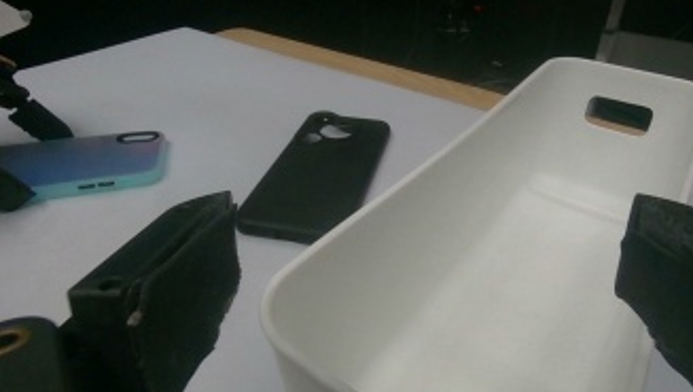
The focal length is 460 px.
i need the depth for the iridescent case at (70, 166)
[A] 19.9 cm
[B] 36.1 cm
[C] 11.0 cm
[B] 36.1 cm
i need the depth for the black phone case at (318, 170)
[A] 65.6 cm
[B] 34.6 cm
[B] 34.6 cm
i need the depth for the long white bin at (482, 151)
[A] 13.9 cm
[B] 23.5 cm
[B] 23.5 cm
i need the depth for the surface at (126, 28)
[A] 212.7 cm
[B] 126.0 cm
[B] 126.0 cm
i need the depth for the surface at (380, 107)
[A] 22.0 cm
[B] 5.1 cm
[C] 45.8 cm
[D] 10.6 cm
[C] 45.8 cm
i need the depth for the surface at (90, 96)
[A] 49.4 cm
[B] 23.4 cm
[A] 49.4 cm
